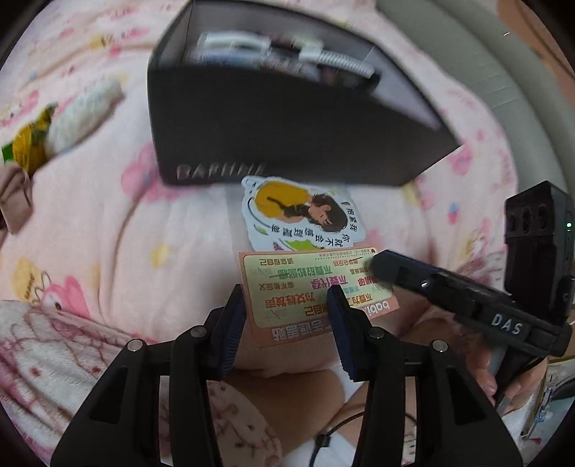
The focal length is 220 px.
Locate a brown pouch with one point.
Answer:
[14,198]

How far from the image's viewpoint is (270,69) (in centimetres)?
9.2

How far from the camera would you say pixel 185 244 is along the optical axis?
0.150m

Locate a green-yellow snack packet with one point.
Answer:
(30, 145)

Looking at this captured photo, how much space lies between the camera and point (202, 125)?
118mm

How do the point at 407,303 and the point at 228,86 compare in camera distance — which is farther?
the point at 407,303

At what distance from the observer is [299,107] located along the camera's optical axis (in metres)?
0.121

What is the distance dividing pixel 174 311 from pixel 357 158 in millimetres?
196

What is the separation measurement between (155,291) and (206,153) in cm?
10.3

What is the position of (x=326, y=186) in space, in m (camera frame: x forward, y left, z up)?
(0.213, -0.041, 0.047)

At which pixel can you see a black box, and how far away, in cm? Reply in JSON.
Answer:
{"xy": [288, 137], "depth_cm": 14.6}

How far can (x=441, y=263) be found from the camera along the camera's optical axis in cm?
25.8

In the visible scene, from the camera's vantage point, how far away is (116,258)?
0.125 m

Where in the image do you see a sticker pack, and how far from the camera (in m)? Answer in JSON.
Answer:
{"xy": [306, 259], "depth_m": 0.140}

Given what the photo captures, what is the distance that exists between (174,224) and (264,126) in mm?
96

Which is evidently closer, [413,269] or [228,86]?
[228,86]

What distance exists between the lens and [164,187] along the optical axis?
0.156 m

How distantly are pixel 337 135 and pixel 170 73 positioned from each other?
0.122 metres

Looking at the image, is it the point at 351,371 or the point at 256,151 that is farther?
the point at 256,151

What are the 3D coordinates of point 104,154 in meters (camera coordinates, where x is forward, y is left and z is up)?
(0.134, 0.156, 0.069)

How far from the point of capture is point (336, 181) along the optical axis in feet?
0.728
